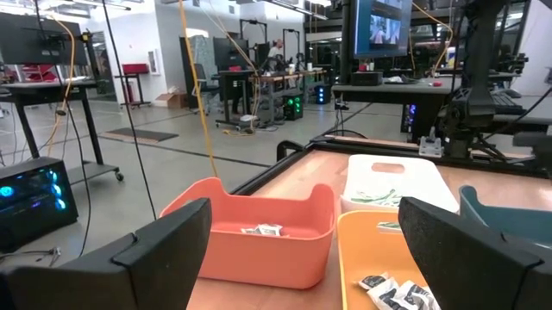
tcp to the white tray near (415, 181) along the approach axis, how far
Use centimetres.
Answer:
31.4 centimeters.
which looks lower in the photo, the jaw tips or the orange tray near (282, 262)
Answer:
The orange tray near (282, 262).
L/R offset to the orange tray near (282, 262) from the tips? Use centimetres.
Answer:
Left: 0.6 centimeters.
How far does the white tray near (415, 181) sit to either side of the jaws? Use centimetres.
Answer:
Right: 21.0 centimeters.
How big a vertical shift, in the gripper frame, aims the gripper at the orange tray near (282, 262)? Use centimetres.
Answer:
Down: 15.0 centimeters.
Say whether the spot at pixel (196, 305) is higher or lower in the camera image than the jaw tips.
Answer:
Lower.
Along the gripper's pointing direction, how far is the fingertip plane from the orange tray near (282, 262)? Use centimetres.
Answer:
14.3 centimeters.
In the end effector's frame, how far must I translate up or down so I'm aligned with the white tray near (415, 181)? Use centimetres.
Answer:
Down: 13.4 centimeters.
